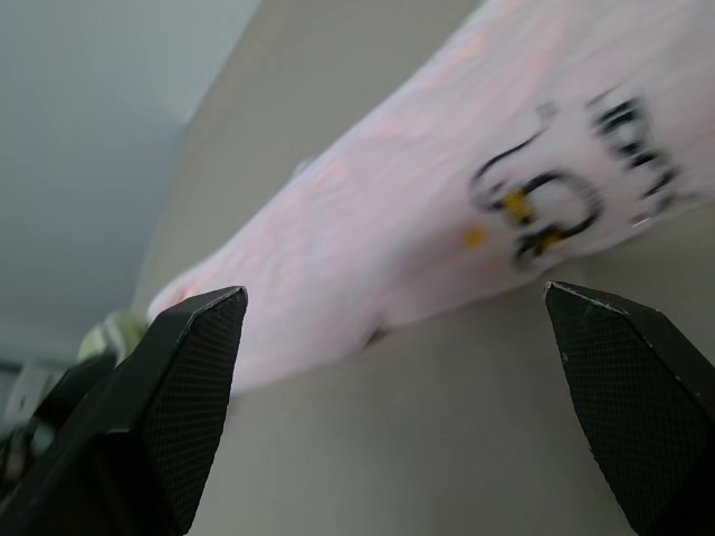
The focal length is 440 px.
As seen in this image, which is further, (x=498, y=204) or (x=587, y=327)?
(x=498, y=204)

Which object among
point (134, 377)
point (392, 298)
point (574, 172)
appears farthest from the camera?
point (392, 298)

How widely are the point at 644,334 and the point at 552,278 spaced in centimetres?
4.9

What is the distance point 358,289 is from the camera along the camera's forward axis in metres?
0.189

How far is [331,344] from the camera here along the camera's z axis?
198 mm

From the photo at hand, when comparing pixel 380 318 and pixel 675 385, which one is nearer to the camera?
pixel 675 385

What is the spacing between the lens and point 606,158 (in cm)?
11.1

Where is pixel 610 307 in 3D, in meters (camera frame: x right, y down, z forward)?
(0.045, 0.007, 0.077)

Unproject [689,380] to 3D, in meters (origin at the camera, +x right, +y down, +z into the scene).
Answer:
(0.047, 0.016, 0.061)

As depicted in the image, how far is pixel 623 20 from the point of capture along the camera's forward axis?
0.118 metres

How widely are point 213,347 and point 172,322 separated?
0.036ft

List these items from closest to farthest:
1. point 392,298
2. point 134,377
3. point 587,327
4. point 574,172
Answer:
point 134,377 → point 587,327 → point 574,172 → point 392,298

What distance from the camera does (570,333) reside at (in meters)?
0.091

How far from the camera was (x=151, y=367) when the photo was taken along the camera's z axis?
2.43 inches

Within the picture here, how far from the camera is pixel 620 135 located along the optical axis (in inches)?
4.29

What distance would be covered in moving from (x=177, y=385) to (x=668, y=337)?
0.247 feet

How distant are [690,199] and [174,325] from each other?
0.111 metres

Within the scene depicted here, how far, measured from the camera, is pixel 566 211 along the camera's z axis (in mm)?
117

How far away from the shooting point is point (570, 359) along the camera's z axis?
9.1 centimetres

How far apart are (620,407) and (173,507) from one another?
0.237ft

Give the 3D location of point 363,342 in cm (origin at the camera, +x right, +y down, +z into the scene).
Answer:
(0.4, 3.1, 18.3)

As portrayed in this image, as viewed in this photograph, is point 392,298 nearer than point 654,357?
No
